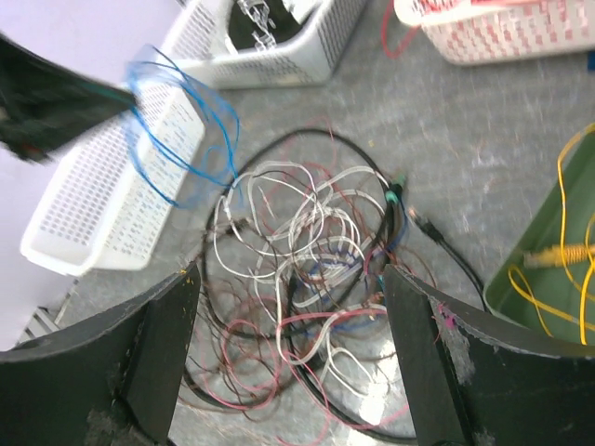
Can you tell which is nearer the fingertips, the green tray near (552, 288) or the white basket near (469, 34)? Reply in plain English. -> Looks like the green tray.
